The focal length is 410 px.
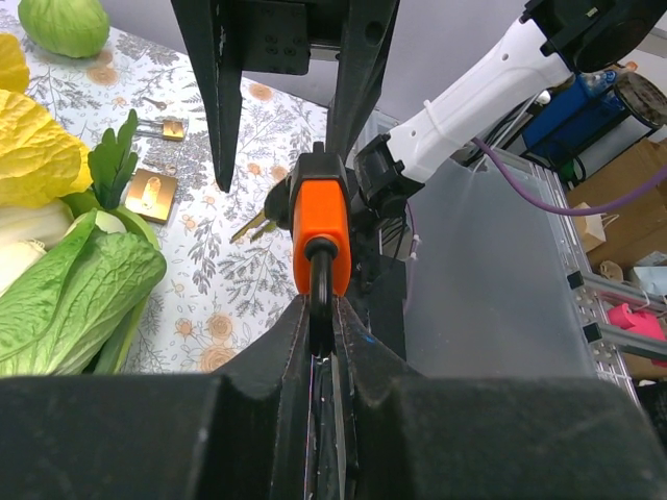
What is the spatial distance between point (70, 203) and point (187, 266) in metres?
0.14

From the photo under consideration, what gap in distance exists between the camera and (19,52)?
34.6 centimetres

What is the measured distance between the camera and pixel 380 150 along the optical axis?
50.9 centimetres

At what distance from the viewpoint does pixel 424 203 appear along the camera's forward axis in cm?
71.9

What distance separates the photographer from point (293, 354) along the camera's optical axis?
9.0cm

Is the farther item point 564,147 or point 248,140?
point 564,147

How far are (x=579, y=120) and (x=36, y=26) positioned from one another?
257.4 centimetres

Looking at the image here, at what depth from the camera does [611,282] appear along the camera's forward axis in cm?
79.1

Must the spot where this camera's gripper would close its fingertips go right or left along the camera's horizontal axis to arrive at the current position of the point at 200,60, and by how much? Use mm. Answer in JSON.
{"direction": "left", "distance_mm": 54}

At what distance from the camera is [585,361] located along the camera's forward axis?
2.248ft

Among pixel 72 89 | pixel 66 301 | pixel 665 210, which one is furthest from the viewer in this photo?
pixel 665 210

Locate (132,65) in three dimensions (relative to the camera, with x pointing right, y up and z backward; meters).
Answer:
(-0.287, 0.282, -0.604)

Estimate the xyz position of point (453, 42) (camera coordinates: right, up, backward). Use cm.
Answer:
(21.6, 35.6, -68.1)

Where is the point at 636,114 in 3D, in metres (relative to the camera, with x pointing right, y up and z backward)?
(1.476, 0.663, -1.916)

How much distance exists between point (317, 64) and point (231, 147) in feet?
1.88

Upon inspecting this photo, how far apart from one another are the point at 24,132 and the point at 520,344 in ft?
2.22

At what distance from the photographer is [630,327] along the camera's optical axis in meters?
0.76

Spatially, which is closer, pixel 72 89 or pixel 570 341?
pixel 72 89

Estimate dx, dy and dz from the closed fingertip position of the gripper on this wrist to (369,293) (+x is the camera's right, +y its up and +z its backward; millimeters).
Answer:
(63, -37, -419)

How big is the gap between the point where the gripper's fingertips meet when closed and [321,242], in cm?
3.0

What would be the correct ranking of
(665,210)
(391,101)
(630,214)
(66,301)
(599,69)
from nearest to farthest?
(66,301) → (599,69) → (391,101) → (665,210) → (630,214)

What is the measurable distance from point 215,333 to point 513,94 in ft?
1.33

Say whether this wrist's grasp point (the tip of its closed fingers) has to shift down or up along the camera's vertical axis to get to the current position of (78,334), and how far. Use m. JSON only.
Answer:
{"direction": "down", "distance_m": 0.038}

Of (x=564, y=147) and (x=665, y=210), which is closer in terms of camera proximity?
(x=665, y=210)

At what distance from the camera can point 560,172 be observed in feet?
8.20

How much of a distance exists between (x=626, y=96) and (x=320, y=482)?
2325 millimetres

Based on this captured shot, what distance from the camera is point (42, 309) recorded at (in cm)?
27.3
